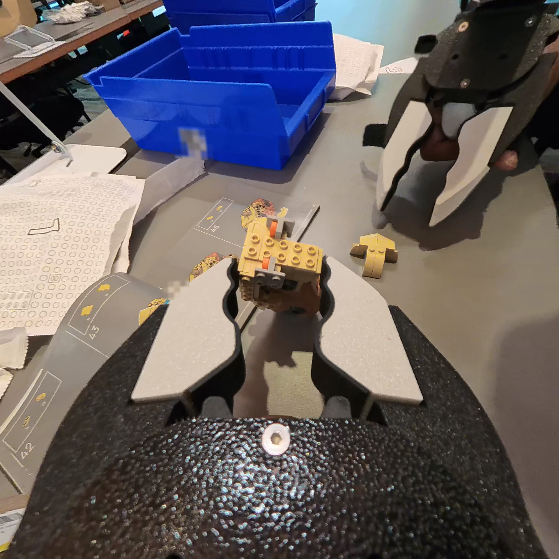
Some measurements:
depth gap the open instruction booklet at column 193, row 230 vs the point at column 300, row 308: 0.11m
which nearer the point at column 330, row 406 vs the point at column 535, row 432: The point at column 330, row 406
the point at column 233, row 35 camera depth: 0.38m
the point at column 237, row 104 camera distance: 0.26m
